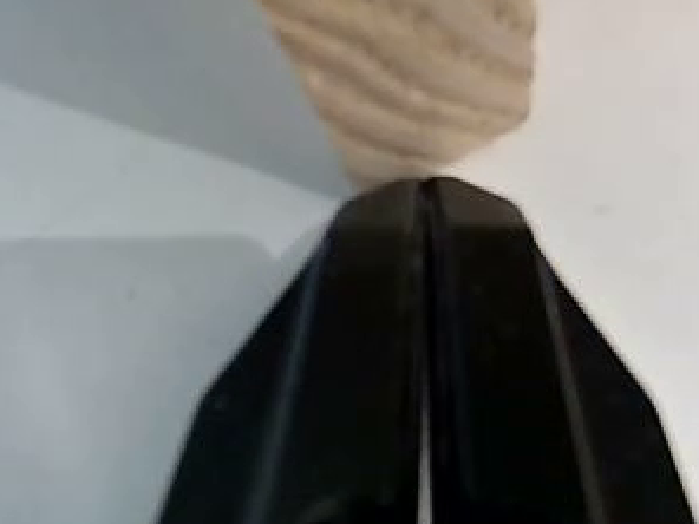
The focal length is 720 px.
Q: Please tell me whether the point at 662,449 or the point at 504,187 is farther from the camera.
A: The point at 504,187
Q: What's the range from the camera to the point at 582,338? I need it in millimetres. No need to be exact.
A: ~68 mm
Q: How far is the point at 112,416 from me, looking through this camera? I need it in millimetres. No need to be exact.
A: ~89 mm
Q: Quick one: depth of the point at 17,83? I need it in millimetres. No need to be exact.
A: ~103 mm
Q: What is the distance between the camera and the point at 114,362? I need it in millimetres. No need to be exact.
A: ~91 mm
